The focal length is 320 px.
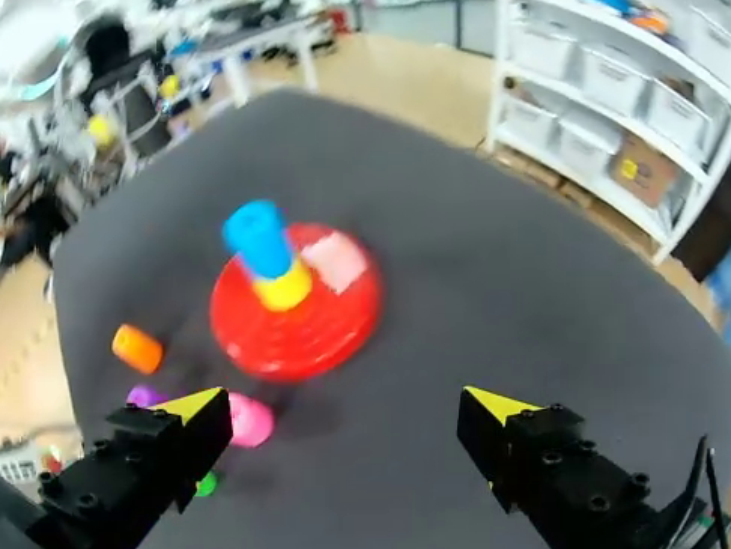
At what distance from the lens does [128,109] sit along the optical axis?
4.496 feet

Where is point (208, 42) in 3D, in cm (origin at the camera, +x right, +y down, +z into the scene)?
(-93.2, -141.8, 136.9)

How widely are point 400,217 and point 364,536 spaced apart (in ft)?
1.102

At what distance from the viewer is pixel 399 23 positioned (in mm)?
3017

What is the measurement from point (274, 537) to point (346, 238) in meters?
0.303

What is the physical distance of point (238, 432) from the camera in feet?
0.701

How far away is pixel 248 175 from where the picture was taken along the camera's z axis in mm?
459

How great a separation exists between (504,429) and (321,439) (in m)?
0.207

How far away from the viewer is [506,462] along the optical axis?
71 mm

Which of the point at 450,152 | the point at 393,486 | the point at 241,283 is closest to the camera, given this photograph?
the point at 393,486

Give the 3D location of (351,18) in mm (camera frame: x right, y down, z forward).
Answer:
(-162, -3551, 3351)

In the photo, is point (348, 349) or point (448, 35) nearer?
point (348, 349)

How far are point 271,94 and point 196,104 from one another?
267.6 cm

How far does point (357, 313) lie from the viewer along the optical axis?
0.941 ft

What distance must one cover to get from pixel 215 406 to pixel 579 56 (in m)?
1.588

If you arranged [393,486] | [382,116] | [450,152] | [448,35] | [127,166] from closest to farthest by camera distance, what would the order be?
1. [393,486]
2. [450,152]
3. [382,116]
4. [127,166]
5. [448,35]

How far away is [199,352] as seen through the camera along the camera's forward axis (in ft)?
0.974

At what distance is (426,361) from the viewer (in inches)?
10.82

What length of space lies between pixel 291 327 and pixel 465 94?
2.330m

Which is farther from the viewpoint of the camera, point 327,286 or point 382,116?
point 382,116

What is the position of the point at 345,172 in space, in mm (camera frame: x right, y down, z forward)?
(-28, -145, 434)

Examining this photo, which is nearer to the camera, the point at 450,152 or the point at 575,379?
the point at 575,379

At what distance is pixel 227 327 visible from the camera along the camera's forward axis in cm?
28.8
